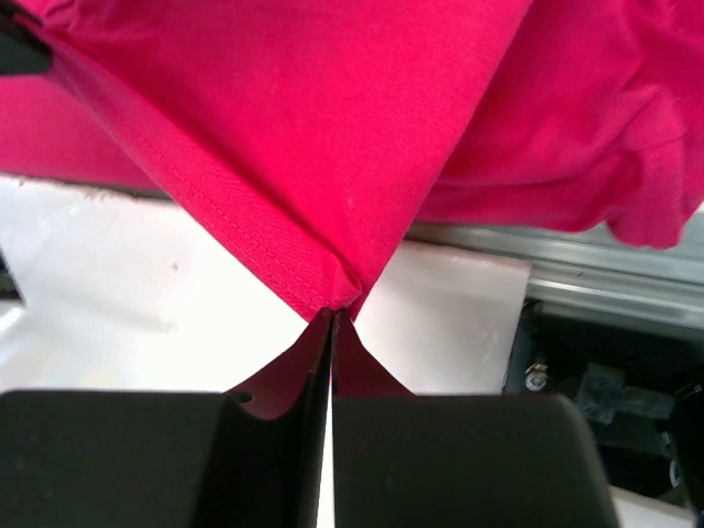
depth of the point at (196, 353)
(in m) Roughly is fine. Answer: 0.32m.
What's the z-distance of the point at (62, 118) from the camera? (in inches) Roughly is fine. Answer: 10in.
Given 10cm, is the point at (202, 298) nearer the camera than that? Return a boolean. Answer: False
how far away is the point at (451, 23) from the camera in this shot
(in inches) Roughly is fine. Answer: 6in.
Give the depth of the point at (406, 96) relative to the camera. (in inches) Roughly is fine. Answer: 6in.
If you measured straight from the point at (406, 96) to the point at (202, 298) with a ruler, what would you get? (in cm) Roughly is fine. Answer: 20cm.
